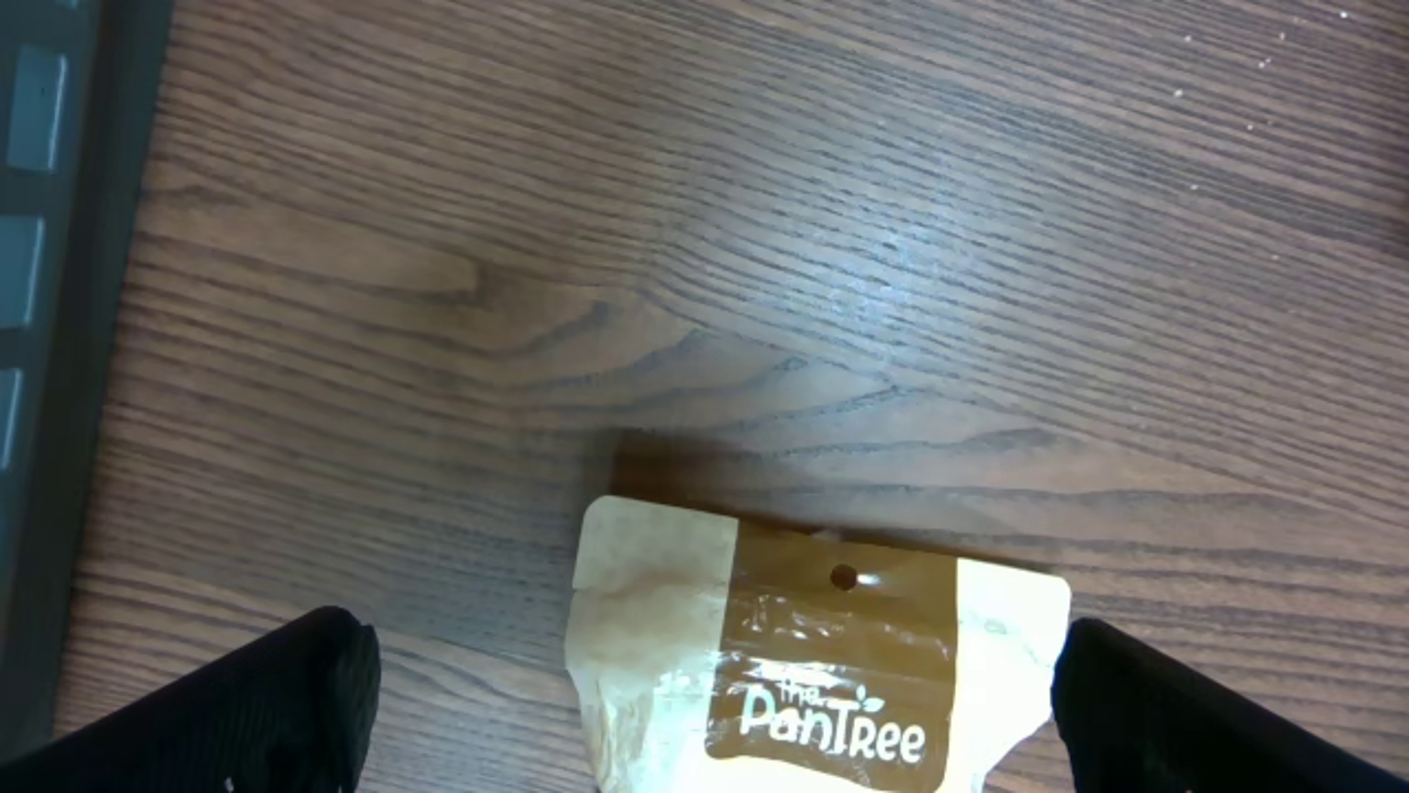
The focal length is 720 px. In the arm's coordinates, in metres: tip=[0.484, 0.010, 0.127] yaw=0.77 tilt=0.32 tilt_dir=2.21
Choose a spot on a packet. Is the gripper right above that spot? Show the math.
Packet: at (795, 661)
Where the gripper would land: (688, 447)
Offset right in the image ≈ 0.029 m
Offset up in the image ≈ -0.052 m
Image right, in the arm's axes = (cos(yaw), sin(yaw)) = (cos(0.77), sin(0.77)) = (0.718, 0.696)
Image up, in the arm's axes = (-sin(yaw), cos(yaw)) = (-0.696, 0.718)
Move = offset right × image right + offset up × image up = 0.029 × (0.718, 0.696) + (-0.052) × (-0.696, 0.718) = (0.057, -0.017) m
Target = tip + move = (0.484, 0.010) + (0.057, -0.017) = (0.541, -0.007) m
Length of the move = √(0.057² + (-0.017)²) = 0.059 m
Lined up (within 0.02 m)? 0.059 ≥ 0.02, so no
